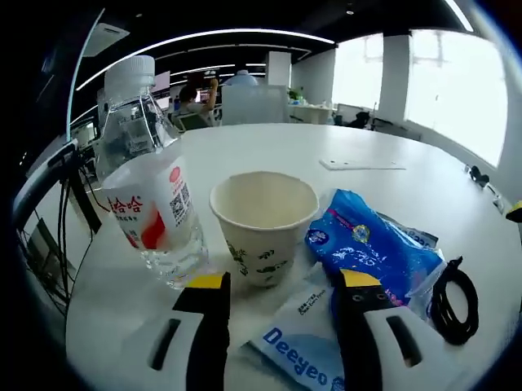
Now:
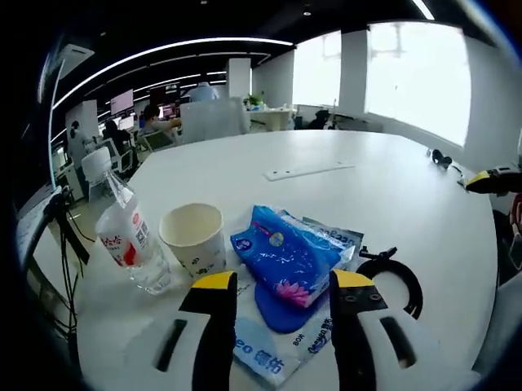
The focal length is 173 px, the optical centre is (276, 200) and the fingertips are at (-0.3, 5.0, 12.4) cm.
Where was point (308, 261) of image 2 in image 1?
[400, 262]
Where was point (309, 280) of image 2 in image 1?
[402, 287]
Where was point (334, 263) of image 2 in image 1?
[434, 266]
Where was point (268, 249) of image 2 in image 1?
[351, 245]
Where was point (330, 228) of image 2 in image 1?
[407, 228]
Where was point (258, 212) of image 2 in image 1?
[341, 197]
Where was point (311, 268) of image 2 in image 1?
[404, 271]
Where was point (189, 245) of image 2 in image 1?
[265, 229]
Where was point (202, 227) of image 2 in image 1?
[285, 206]
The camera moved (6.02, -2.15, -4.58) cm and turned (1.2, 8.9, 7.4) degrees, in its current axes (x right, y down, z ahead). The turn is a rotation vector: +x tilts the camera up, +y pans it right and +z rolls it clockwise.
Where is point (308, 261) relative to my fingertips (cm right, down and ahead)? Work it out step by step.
Match in image 1: (400, 262)
Lens distortion: too large to triangulate
Depth by eye ≈ 17.1 cm
Right of the camera ≈ 3.4 cm
Down from the camera ≈ 6.4 cm
Offset = (right, down, depth) − fingertips = (3.4, 6.4, 17.1) − (-0.3, 5.0, 12.4) = (3.7, 1.4, 4.7) cm
Between the fingers? no
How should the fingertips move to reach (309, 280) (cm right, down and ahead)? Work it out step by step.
Match in image 1: (402, 287)
Lens distortion: too large to triangulate
Depth by eye ≈ 15.6 cm
Right of the camera ≈ 3.3 cm
Down from the camera ≈ 8.0 cm
Offset = (right, down, depth) − fingertips = (3.3, 8.0, 15.6) − (-0.3, 5.0, 12.4) = (3.6, 3.0, 3.2) cm
Between the fingers? no
